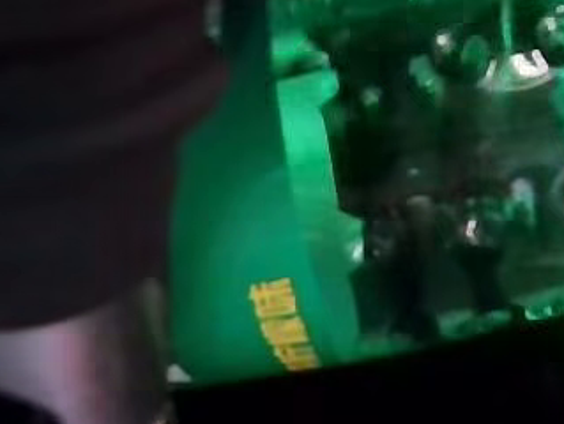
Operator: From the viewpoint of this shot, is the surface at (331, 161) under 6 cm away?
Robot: No
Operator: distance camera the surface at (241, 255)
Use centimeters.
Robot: 8.7 cm
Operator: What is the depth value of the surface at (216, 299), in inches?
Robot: 3.5 in
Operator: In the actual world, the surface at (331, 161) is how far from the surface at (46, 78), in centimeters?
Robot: 4.4 cm
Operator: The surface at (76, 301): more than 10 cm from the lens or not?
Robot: No
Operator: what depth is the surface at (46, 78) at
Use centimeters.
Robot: 5.0 cm
